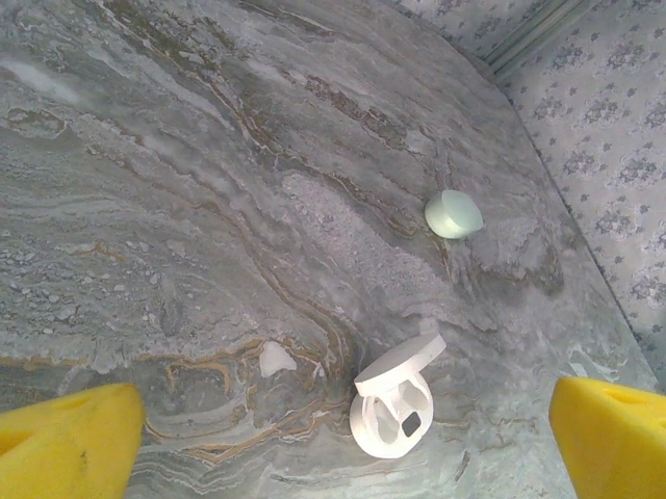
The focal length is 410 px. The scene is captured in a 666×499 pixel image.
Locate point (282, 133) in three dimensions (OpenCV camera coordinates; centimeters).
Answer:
(-4.0, -8.4, 29.3)

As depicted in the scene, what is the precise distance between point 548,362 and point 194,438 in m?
0.346

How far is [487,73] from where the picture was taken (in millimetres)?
699

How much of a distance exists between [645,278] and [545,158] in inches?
10.10

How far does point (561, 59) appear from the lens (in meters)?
0.711

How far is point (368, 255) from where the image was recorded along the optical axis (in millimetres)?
295

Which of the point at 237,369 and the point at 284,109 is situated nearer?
the point at 237,369

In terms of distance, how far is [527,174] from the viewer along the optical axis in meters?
0.592

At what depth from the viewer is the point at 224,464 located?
0.175 metres

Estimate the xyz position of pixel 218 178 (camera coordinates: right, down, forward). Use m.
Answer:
(-0.071, -0.042, 0.240)

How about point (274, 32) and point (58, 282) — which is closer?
point (58, 282)

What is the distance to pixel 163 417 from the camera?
169 mm

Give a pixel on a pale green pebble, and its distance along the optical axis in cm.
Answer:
[453, 214], 34.8 cm

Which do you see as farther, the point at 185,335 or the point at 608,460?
the point at 185,335

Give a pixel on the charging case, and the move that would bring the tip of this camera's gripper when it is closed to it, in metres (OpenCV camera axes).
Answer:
(393,408), offset (0.029, 0.052, 0.131)

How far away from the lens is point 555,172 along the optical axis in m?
0.724

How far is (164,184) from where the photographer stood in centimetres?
21.6

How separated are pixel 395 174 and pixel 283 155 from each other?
122mm

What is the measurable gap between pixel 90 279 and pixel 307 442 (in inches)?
5.01
